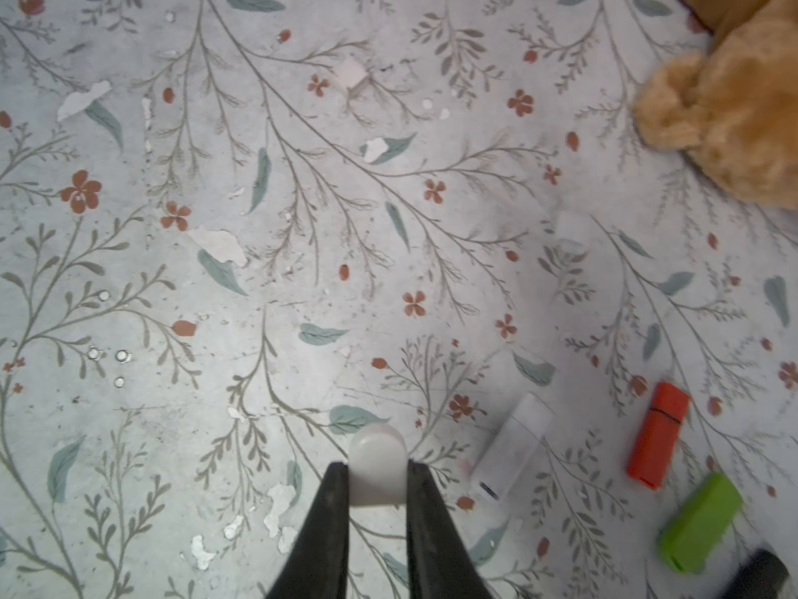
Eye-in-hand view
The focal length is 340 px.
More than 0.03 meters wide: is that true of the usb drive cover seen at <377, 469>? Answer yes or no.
No
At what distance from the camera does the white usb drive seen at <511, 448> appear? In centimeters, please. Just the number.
17.5
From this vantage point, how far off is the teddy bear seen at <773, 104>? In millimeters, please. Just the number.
161
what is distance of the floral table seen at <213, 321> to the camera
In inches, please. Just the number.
6.7
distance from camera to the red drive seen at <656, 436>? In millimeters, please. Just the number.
189
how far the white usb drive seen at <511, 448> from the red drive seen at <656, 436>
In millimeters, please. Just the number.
88
